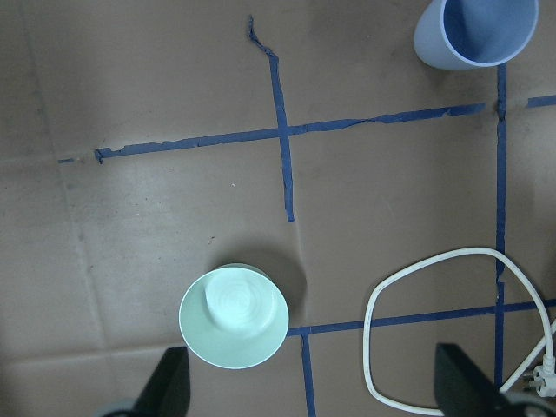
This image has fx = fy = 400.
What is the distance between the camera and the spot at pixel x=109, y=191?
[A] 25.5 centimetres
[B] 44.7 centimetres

B

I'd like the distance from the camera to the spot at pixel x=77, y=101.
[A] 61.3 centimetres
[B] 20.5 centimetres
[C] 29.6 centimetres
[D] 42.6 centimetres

D

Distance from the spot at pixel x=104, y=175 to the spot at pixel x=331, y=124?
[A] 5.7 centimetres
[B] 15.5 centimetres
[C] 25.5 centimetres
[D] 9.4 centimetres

C

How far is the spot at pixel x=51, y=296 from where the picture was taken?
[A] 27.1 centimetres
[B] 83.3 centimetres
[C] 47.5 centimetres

C

